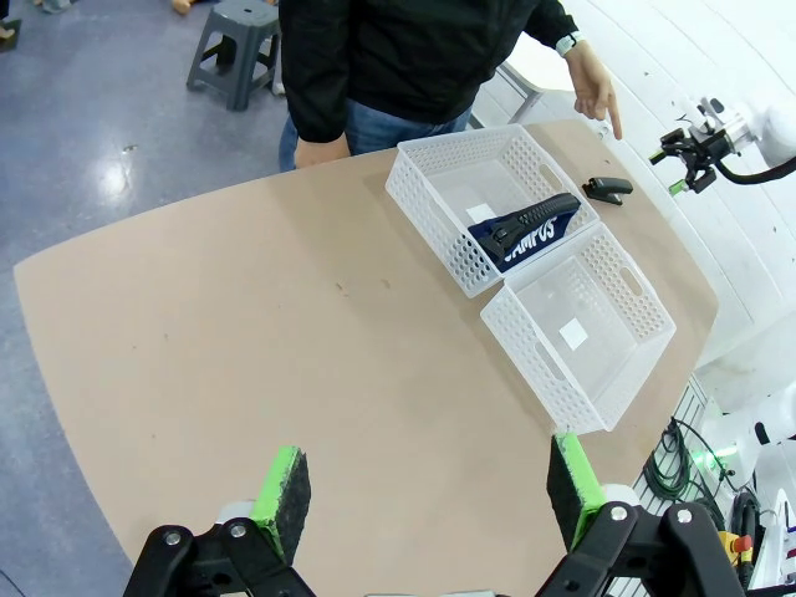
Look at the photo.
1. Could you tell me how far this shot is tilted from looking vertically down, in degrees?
38 degrees
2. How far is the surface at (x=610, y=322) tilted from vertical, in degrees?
88 degrees
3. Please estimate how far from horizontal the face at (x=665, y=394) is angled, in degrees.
0 degrees
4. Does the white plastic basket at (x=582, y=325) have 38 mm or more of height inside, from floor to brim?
yes
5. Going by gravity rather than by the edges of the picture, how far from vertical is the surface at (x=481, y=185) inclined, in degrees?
89 degrees
